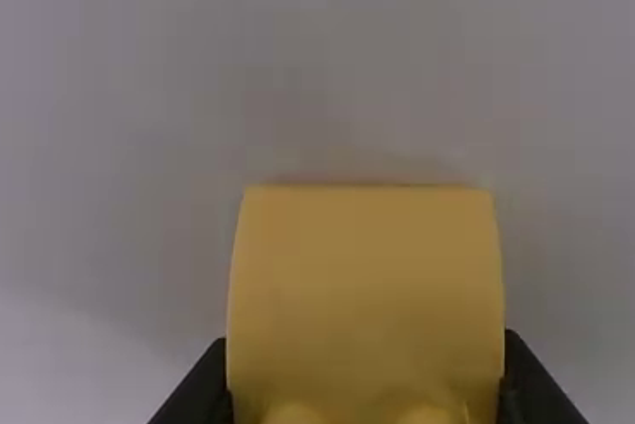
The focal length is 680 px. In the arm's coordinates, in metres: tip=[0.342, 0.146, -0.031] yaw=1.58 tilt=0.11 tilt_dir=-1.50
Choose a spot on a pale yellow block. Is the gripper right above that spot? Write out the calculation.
Pale yellow block: pixel (364, 351)
Spot straight below the gripper: (362, 373)
Offset right in the picture ≈ 0.002 m
Offset up in the picture ≈ 0.018 m
Picture right, in the arm's axes = (cos(yaw), sin(yaw)) = (cos(1.58), sin(1.58)) = (-0.009, 1.000)
Picture up, in the arm's axes = (-sin(yaw), cos(yaw)) = (-1.000, -0.009)
Move = offset right × picture right + offset up × picture up = 0.002 × (-0.009, 1.000) + 0.018 × (-1.000, -0.009) = (-0.018, 0.002) m
Target = tip + move = (0.342, 0.146) + (-0.018, 0.002) = (0.324, 0.148) m
Length of the move = √((-0.018)² + 0.002²) = 0.018 m
Lined up (within 0.02 m)? 0.018 < 0.02, so yes
